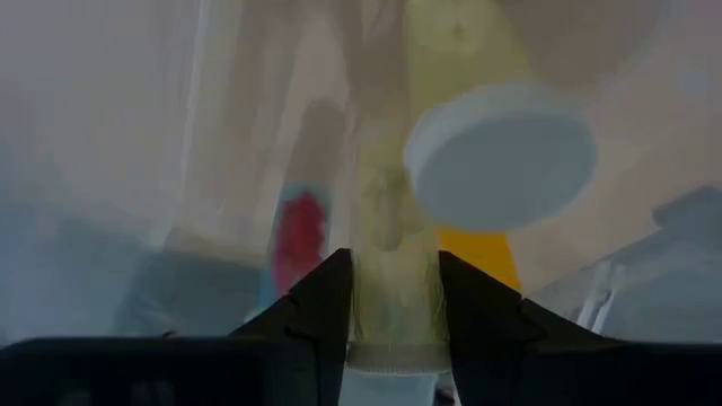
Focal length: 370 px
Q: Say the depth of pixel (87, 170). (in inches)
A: About 6.6 in.
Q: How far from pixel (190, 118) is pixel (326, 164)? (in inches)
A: About 2.2 in.
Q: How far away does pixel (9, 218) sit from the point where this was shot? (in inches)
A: About 8.0 in.
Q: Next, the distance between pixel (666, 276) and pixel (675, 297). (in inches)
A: About 1.7 in.
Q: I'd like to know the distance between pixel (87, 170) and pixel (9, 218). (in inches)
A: About 3.2 in.
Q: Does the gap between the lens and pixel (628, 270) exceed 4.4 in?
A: Yes.
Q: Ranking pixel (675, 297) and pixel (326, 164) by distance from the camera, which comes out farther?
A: Pixel (675, 297).
